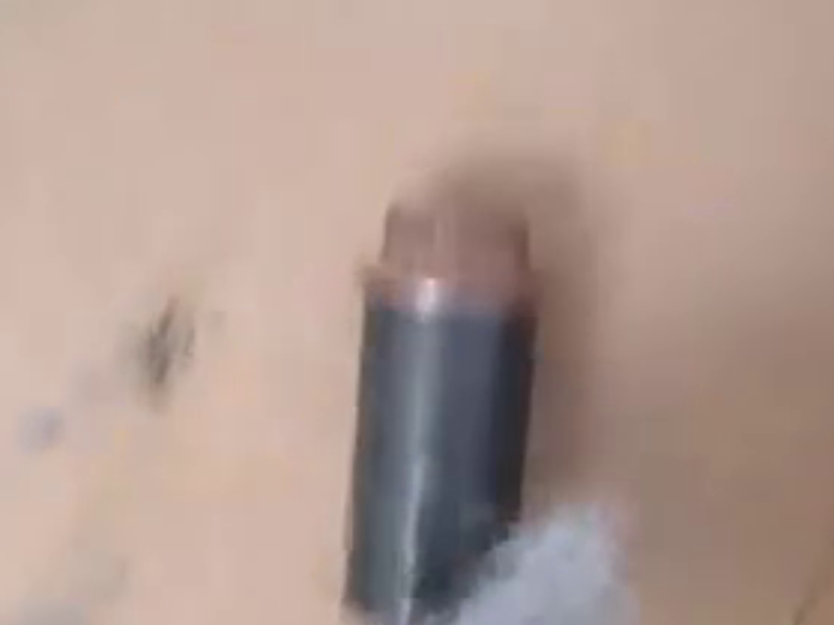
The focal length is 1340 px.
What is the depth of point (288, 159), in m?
0.150
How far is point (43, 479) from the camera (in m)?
0.155
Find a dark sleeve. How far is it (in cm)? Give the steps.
Position in the image: (440, 447)
Endpoints: (355, 465), (522, 478)
Apparent size = sqrt((522 - 355)^2 + (478 - 465)^2) = 168 px
Actual size ≈ 1.9 cm
Distance from the camera = focal length * actual size / apparent size = 1340 * 1.9 / 168 = 15.2 cm
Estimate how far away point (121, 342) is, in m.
0.152
